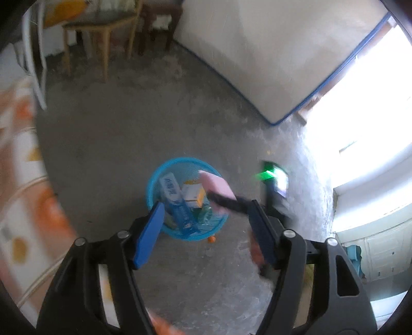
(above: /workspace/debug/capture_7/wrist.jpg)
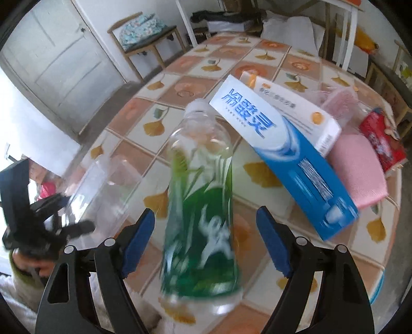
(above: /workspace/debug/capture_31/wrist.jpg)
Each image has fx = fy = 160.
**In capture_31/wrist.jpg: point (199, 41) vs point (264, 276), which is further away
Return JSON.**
{"answer": "point (199, 41)"}

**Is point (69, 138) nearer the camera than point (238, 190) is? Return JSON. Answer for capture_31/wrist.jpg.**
{"answer": false}

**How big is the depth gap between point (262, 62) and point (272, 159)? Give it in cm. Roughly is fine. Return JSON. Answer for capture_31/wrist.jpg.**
{"answer_cm": 15}

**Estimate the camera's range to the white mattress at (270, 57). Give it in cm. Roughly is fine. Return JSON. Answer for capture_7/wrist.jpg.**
{"answer_cm": 84}

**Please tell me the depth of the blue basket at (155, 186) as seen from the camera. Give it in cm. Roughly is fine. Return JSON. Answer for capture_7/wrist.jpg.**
{"answer_cm": 43}

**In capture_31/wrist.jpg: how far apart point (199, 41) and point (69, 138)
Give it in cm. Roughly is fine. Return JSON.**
{"answer_cm": 164}

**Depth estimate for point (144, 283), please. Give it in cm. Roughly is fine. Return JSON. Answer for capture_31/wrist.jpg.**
{"answer_cm": 15}

